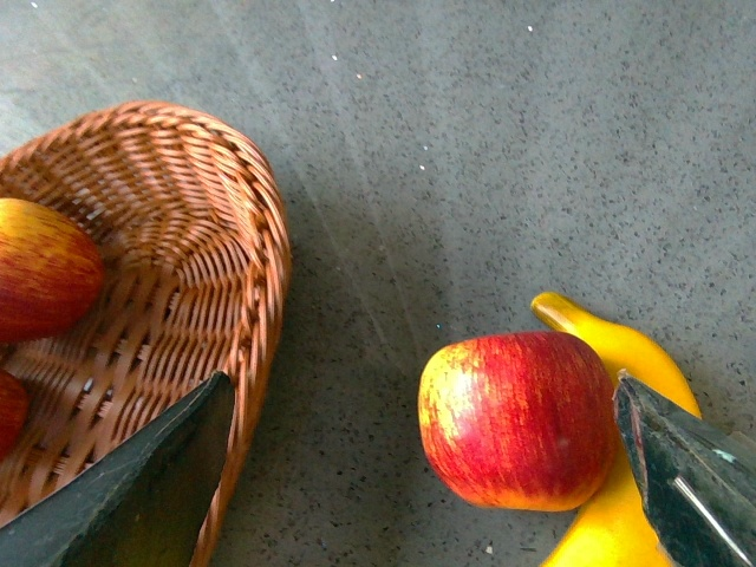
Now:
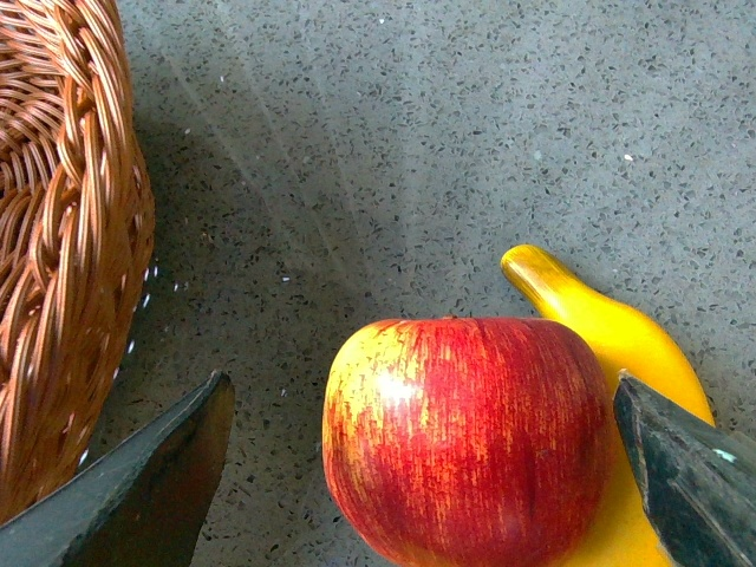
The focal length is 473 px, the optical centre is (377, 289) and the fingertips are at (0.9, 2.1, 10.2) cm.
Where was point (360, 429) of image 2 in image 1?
[448, 403]
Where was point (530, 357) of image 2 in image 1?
[548, 349]
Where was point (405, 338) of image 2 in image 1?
[470, 346]
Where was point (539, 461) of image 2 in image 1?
[560, 408]
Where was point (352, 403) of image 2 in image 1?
[441, 389]
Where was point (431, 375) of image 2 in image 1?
[488, 363]
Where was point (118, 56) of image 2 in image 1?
[277, 194]
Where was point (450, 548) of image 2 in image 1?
[512, 470]
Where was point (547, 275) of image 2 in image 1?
[565, 311]
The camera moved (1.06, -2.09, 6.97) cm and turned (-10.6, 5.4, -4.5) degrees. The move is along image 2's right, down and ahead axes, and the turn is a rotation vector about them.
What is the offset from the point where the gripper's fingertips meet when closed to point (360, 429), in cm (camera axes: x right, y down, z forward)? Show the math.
Same point in image 1: (448, 403)
Lens distortion: small
Corrected for the turn = (448, 403) rotated by (10.6, -5.4, 4.5) degrees = (396, 316)
Disparity in y = 316 − 429 = -113 px
Pixels from centre = 316 − 289 = 27 px
Depth = (focal length × move down − pixels from centre × move ahead) ÷ disparity = (473 × (-2.09) − 27 × 6.97) ÷ (-113) = (-988.57 − 188.19) ÷ (-113) = -1176.76 ÷ (-113) = 10.4 cm
Right of the camera = (x − centre x) × depth ÷ focal length = (360 − 377) × 10.4 ÷ 473 = -0.4 cm
Down from the camera = (y − centre y) × depth ÷ focal length = (429 − 289) × 10.4 ÷ 473 = 3.1 cm
From the fingertips = (right, down, depth) − fingertips = (-0.4, 3.1, 10.4) − (0.9, 2.1, 10.2) = (-1.3, 1.0, 0.2) cm
Is that point where the fingertips would close? yes
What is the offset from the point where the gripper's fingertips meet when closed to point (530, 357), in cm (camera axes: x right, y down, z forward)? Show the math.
Same point in image 1: (548, 349)
Lens distortion: small
Corrected for the turn = (548, 349) rotated by (10.6, -5.4, 4.5) degrees = (496, 272)
Disparity in y = 272 − 357 = -85 px
Pixels from centre = 272 − 289 = -17 px
Depth = (focal length × move down − pixels from centre × move ahead) ÷ disparity = (473 × (-2.09) − (-17) × 6.97) ÷ (-85) = (-988.57 − (-118.49)) ÷ (-85) = -870.08 ÷ (-85) = 10.2 cm
Right of the camera = (x − centre x) × depth ÷ focal length = (530 − 377) × 10.2 ÷ 473 = 3.3 cm
Down from the camera = (y − centre y) × depth ÷ focal length = (357 − 289) × 10.2 ÷ 473 = 1.5 cm
From the fingertips = (right, down, depth) − fingertips = (3.3, 1.5, 10.2) − (0.9, 2.1, 10.2) = (2.4, -0.6, 0.0) cm
Is that point where the fingertips would close? maybe
